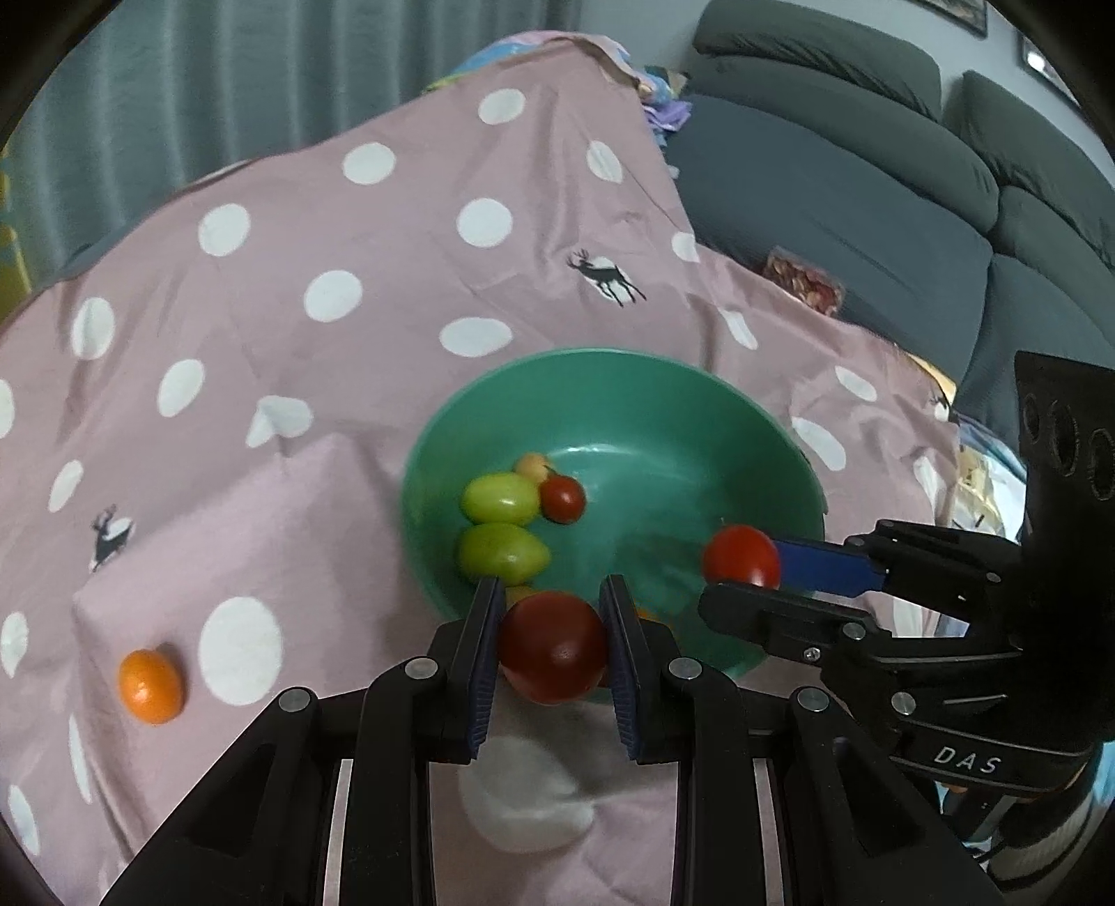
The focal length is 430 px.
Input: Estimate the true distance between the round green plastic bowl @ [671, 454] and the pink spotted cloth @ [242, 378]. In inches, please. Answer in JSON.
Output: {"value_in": 15.8}
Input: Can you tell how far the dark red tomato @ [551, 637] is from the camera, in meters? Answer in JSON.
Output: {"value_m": 0.099}
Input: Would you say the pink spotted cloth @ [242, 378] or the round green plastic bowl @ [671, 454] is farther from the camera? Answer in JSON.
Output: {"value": "pink spotted cloth"}
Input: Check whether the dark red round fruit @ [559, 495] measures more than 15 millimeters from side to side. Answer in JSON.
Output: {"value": true}
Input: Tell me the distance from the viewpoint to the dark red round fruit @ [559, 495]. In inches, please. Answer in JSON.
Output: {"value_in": 10.0}
